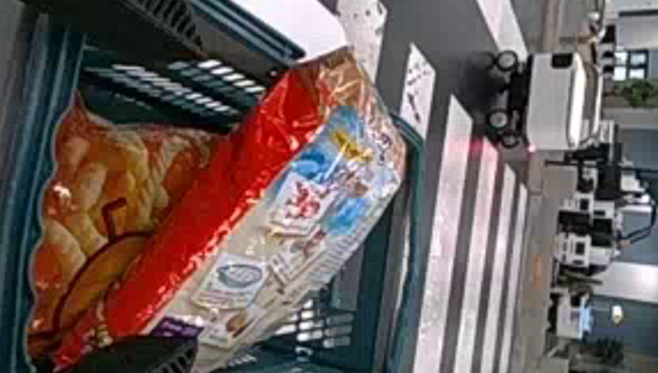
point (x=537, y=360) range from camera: 650 cm
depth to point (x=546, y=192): 621 cm
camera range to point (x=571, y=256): 804 cm
